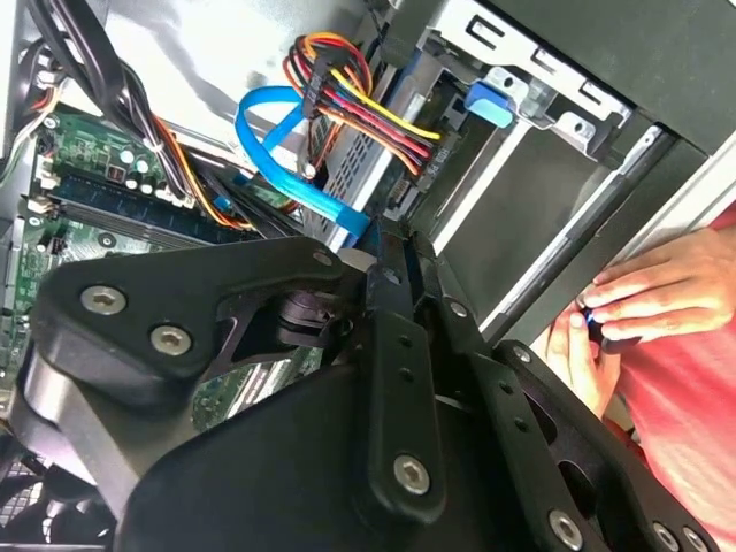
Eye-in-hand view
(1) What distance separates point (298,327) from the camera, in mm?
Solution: 114
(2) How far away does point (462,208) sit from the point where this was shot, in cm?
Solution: 18.8
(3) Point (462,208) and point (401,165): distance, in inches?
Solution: 1.2
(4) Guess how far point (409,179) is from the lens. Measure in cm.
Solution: 17.8
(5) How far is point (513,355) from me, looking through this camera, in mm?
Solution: 119
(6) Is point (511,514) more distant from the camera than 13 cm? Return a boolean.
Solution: false
